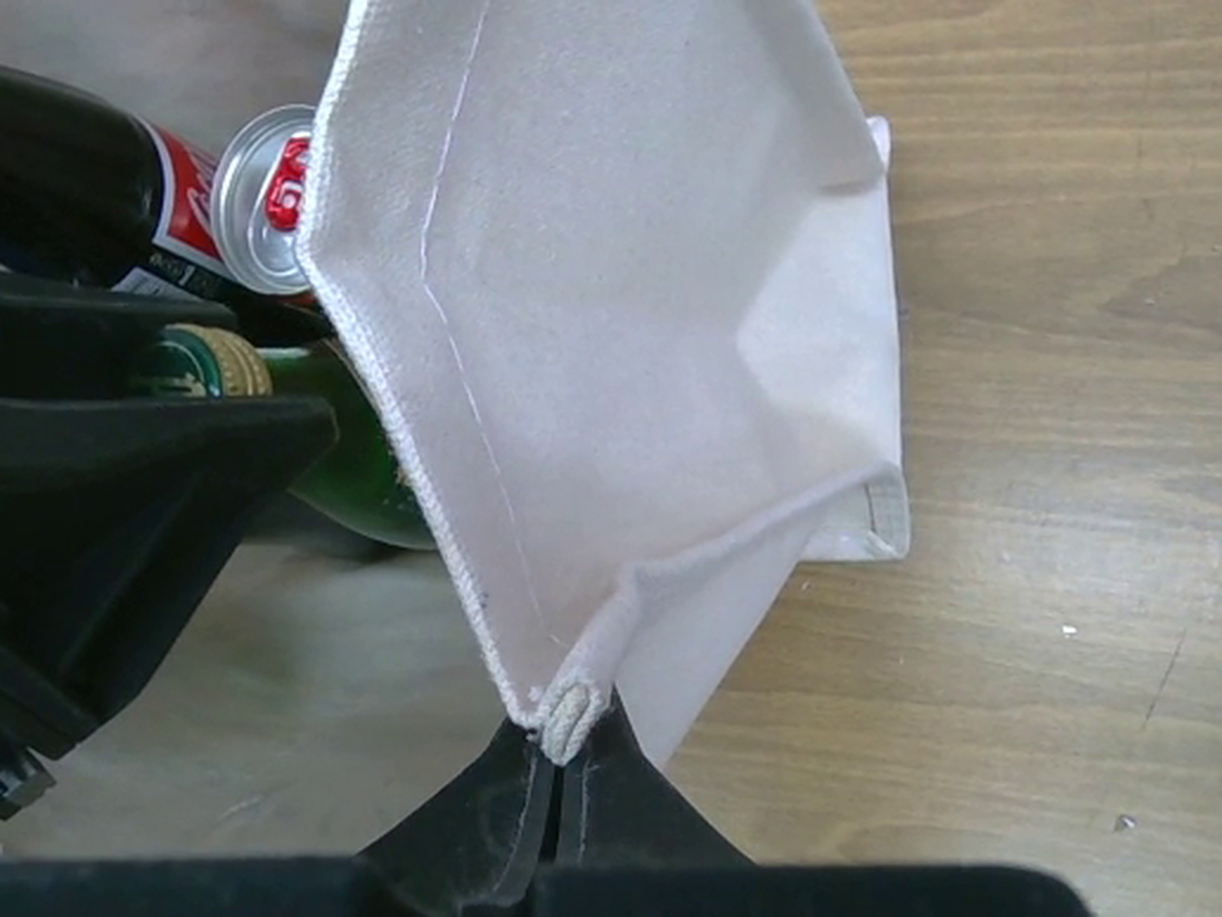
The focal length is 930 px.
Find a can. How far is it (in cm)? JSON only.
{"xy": [259, 178], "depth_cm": 25.6}
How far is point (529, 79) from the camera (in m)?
0.133
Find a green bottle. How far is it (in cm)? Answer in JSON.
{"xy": [358, 486], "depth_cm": 24.1}
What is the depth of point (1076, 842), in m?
0.317
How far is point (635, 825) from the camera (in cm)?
8.6
